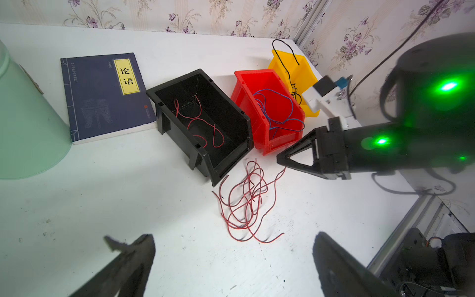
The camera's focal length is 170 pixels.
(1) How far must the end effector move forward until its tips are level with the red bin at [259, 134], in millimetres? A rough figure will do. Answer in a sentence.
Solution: I'd say 265mm.
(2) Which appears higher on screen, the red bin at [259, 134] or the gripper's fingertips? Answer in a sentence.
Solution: In the photo, the red bin at [259, 134] appears higher than the gripper's fingertips.
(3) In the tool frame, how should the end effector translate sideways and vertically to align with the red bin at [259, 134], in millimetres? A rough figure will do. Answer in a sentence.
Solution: Go 54mm right and 50mm down.
